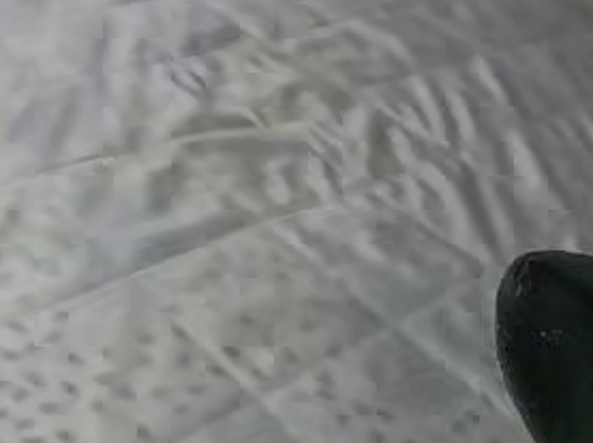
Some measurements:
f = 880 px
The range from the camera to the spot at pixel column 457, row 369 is 44.0 cm.
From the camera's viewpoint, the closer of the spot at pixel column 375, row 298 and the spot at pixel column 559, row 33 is the spot at pixel column 375, row 298.
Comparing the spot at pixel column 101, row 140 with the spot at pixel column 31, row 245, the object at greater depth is the spot at pixel column 101, row 140.
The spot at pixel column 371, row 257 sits 49.7 cm from the camera.
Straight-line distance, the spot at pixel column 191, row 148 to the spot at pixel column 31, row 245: 14.3 cm.
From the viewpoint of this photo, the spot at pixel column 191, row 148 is 54.3 cm away.
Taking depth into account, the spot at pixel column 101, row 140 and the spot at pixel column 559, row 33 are 51.2 cm apart.
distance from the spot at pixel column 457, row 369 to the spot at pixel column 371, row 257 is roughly 8.5 cm
